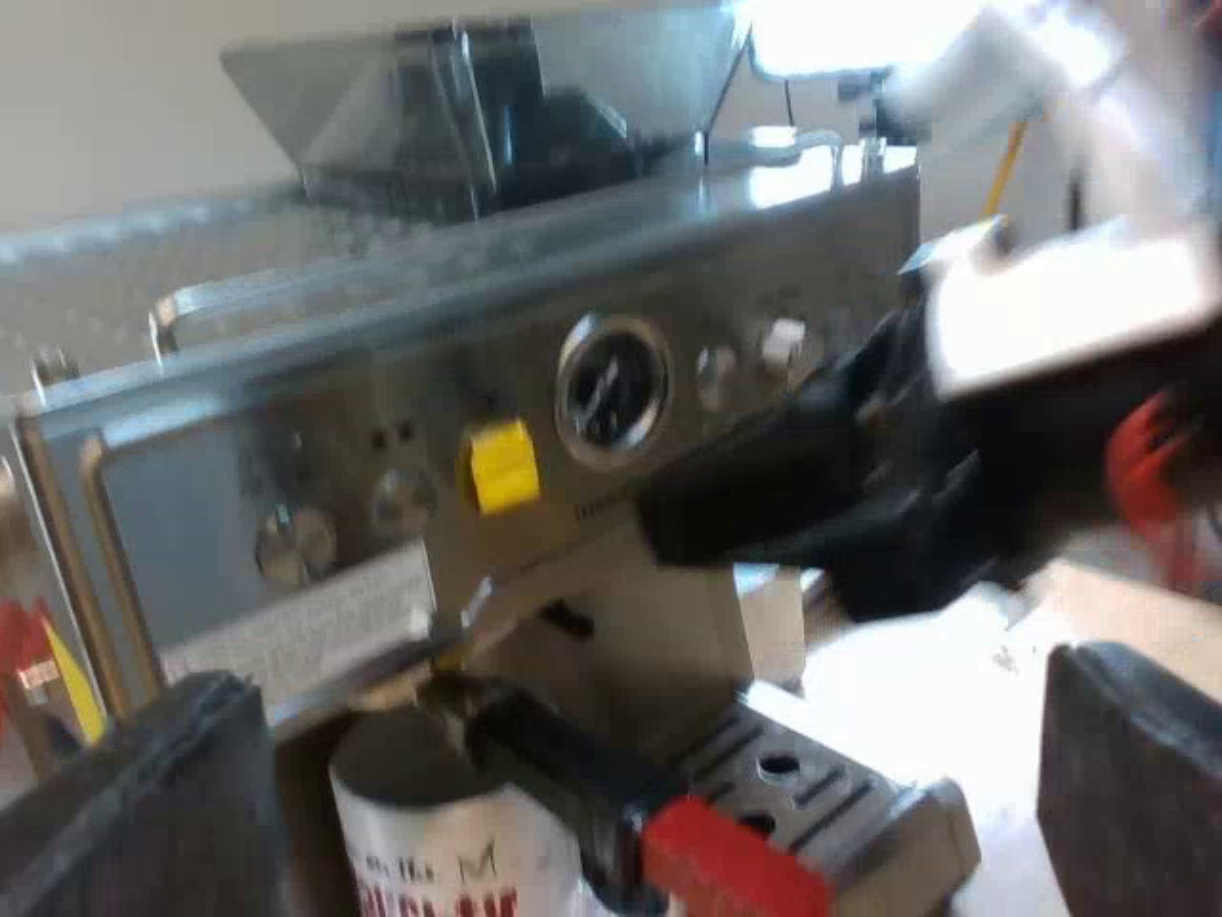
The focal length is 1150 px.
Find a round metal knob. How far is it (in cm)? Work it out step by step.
Position in the image: (294, 545)
Endpoints: (256, 543), (334, 548)
Span in pixels = √((334 - 256)² + (548 - 543)²) = 78 px
Actual span ≈ 1.9 cm
Distance from the camera = focal length · actual span / span in pixels = 1150 · 1.9 / 78 = 28.0 cm
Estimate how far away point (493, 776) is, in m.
0.335
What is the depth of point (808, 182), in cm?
38.2
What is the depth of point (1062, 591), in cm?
74.8
